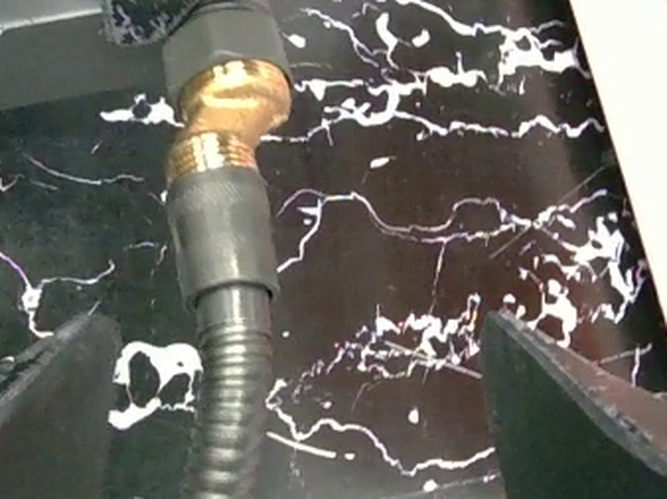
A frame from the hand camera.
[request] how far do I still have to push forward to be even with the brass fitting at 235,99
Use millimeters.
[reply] Around 44 millimeters.
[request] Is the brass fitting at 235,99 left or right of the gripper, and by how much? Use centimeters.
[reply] Left 1.2 centimeters.
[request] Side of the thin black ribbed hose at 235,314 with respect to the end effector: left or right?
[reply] Left.
